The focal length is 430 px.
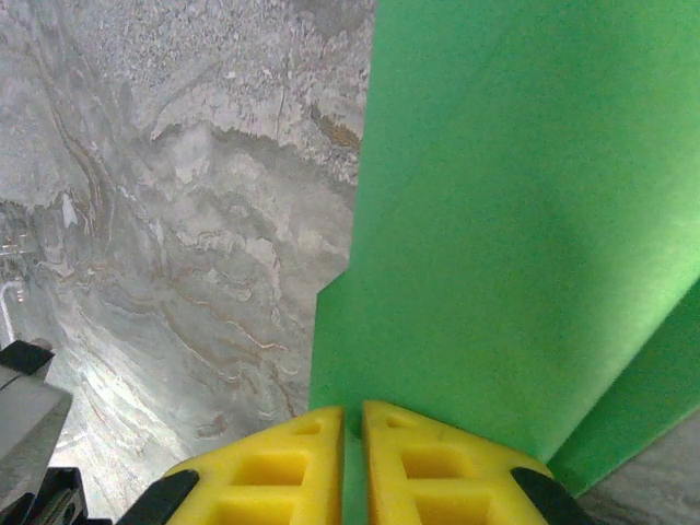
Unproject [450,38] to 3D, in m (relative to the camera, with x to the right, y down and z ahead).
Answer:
(0.016, -0.036, 0.067)

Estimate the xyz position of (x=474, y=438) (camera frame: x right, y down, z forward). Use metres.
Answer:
(0.021, 0.030, 0.074)

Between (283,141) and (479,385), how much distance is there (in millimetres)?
70

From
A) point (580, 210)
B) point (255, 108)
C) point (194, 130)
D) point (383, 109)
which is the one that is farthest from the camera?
point (194, 130)

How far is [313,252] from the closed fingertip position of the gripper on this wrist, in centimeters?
4.0

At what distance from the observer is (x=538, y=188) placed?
61 millimetres

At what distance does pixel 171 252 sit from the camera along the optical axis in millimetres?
150

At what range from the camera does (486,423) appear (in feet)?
0.23

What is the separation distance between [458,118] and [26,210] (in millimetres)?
318

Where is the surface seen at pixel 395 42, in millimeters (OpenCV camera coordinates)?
(8, -39, 75)

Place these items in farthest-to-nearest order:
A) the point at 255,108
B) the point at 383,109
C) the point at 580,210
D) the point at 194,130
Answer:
1. the point at 194,130
2. the point at 255,108
3. the point at 383,109
4. the point at 580,210

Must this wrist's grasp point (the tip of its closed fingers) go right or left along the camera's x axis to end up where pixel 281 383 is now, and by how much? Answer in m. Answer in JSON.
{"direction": "left", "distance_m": 0.020}

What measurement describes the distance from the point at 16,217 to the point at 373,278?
12.92 inches

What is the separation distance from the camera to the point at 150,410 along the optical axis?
7.30 inches

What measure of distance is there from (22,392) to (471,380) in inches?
3.14

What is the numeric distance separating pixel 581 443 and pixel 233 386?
10.2cm

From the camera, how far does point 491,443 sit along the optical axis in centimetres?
7.2

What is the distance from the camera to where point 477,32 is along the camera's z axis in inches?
2.51

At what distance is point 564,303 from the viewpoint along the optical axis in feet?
0.20

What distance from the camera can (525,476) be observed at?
0.06 m

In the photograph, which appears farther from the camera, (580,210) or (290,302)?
(290,302)

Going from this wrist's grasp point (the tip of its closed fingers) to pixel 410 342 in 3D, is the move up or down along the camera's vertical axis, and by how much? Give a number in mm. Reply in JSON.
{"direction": "up", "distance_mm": 20}

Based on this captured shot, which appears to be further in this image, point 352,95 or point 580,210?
point 352,95

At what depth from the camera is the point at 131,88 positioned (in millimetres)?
152

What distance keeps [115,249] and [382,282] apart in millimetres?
149

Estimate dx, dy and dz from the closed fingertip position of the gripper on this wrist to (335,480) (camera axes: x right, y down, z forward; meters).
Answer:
(-0.003, -0.003, -0.031)
